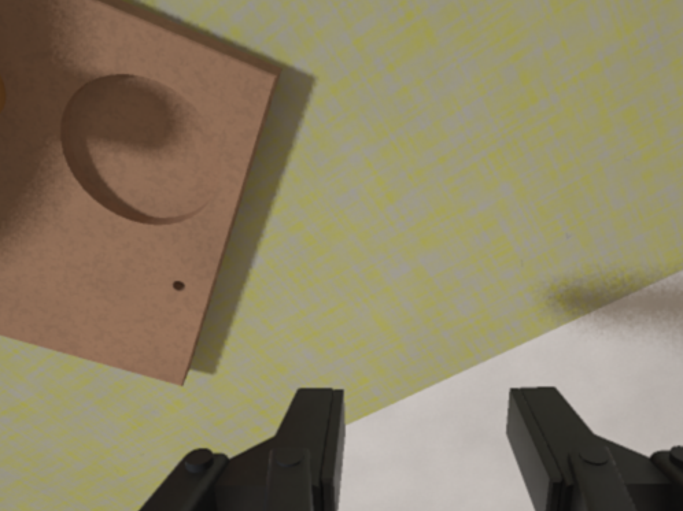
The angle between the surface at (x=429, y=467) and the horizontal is 0 deg.
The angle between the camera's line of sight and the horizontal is 60 deg.
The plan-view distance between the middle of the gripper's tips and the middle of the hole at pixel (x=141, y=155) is 3.3 inches.
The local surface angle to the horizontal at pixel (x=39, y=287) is 0 deg.
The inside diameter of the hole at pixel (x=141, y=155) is 1.7 inches.
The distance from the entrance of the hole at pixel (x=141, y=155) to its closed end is 0.2 inches.
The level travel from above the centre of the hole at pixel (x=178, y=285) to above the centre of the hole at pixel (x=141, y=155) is 1.7 inches.
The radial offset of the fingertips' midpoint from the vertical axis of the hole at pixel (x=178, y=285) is 3.0 inches.
